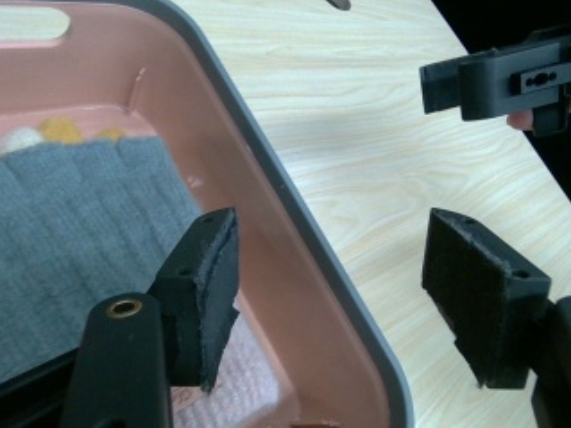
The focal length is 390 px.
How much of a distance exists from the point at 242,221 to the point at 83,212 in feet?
0.286

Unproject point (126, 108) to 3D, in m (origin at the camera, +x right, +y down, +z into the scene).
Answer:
(-0.109, -0.073, 0.270)

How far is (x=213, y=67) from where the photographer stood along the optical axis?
20.9 cm

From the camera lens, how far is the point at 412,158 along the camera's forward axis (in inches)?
16.26

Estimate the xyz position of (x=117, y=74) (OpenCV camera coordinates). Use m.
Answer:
(-0.106, -0.088, 0.247)

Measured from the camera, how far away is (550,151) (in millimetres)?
601

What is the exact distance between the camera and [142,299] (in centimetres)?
7.0

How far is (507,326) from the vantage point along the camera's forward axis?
69 mm

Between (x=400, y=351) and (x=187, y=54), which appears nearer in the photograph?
(x=187, y=54)

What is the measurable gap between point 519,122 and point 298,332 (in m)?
0.163

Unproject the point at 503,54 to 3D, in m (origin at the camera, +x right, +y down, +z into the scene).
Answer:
(0.089, -0.065, 0.154)

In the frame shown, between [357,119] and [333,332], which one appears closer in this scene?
[333,332]

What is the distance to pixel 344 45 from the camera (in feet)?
1.465

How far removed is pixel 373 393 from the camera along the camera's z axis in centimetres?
18.4

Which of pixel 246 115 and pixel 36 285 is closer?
pixel 36 285

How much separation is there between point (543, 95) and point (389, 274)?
19.5 centimetres

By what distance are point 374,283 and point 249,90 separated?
0.198 metres

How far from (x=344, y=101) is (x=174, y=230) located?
11.01 inches

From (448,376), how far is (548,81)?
0.240 meters

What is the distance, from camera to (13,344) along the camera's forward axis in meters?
0.129

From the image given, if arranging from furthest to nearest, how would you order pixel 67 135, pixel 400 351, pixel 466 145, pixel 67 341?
pixel 466 145
pixel 400 351
pixel 67 135
pixel 67 341

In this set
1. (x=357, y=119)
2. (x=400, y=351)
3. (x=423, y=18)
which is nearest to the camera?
(x=400, y=351)

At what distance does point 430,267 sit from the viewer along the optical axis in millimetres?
97
